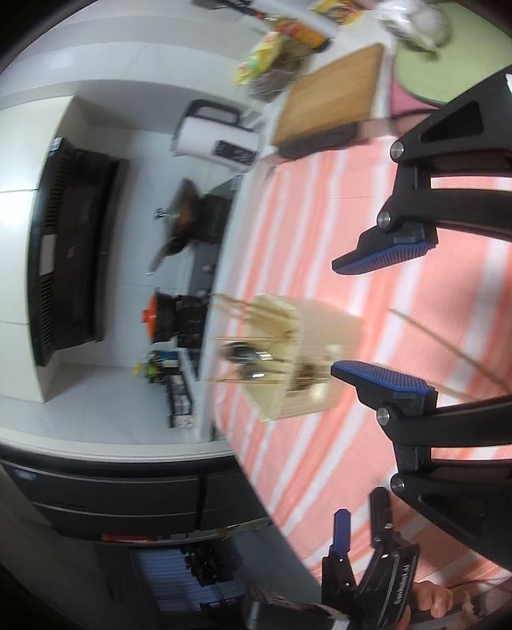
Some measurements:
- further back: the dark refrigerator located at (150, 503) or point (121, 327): point (121, 327)
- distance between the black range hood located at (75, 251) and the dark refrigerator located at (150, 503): 120.4 centimeters
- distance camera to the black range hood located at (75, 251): 73.3 centimeters
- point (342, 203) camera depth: 37.2 centimeters
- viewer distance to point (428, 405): 6.2 centimeters
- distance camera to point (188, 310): 94.2 centimeters
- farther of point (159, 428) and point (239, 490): point (239, 490)
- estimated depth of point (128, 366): 117.9 centimeters
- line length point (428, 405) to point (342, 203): 39.0 centimeters
